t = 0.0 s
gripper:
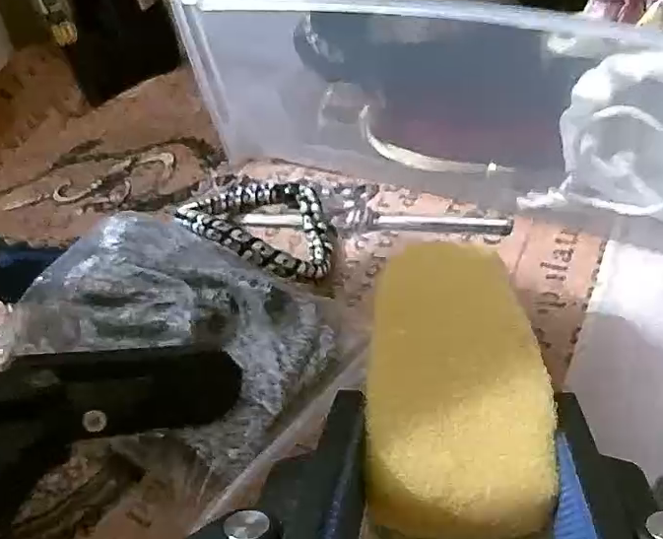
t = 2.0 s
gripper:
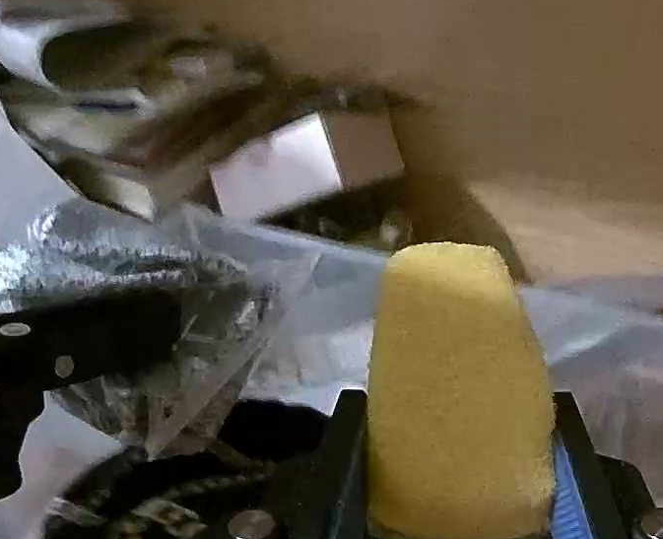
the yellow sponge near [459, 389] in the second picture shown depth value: 11.4 cm.
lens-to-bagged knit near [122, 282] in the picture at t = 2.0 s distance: 15.1 cm.
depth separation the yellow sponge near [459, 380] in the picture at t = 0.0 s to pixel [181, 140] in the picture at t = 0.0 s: 17.1 cm.
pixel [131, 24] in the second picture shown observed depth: 30.2 cm.
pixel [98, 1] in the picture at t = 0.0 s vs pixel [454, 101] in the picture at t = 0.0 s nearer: Pixel [454, 101] in the picture at t = 0.0 s.
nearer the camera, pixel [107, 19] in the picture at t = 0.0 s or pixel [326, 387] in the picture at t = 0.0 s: Pixel [326, 387] in the picture at t = 0.0 s.
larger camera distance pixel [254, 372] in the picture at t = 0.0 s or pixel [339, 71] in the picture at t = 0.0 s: Pixel [339, 71] in the picture at t = 0.0 s.
